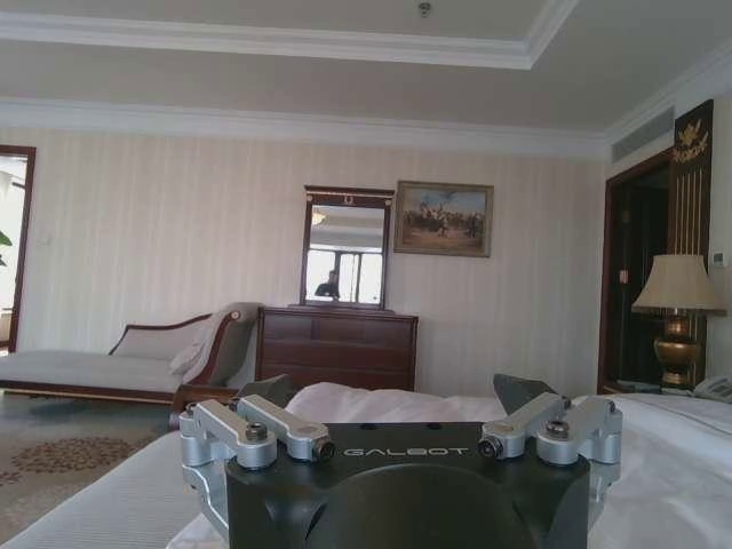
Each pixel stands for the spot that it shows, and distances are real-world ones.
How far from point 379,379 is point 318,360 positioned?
0.455 m

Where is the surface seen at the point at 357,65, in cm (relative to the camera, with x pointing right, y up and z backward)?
(-6.5, 139.8, -292.0)

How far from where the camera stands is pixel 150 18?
8.965 feet

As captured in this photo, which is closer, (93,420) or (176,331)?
(93,420)

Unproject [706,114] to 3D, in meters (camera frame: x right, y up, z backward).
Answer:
(1.986, 0.973, -2.622)

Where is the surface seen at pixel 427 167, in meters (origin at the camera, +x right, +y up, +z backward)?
(0.503, 0.956, -3.804)

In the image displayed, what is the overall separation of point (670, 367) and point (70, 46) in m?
4.103

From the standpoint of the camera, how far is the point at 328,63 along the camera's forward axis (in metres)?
2.924

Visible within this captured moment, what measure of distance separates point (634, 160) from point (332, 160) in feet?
7.725

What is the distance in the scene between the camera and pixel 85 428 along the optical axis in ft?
9.658

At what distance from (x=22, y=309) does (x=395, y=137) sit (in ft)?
11.295

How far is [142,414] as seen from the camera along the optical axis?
3347 millimetres

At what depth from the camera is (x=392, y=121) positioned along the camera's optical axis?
12.371 ft

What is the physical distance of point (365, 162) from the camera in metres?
3.808

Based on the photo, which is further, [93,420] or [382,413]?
[93,420]

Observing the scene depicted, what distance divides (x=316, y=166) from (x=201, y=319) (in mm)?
1586

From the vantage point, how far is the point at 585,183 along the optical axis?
149.34 inches

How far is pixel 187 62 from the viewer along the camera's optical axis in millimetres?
2999

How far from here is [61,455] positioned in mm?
2470

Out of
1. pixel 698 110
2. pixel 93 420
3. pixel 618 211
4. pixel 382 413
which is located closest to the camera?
pixel 382 413

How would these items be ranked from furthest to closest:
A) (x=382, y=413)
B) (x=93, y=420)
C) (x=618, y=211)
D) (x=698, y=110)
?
(x=618, y=211), (x=93, y=420), (x=698, y=110), (x=382, y=413)

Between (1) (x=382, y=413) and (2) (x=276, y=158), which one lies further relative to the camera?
(2) (x=276, y=158)

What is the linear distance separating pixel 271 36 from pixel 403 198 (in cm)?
157.3
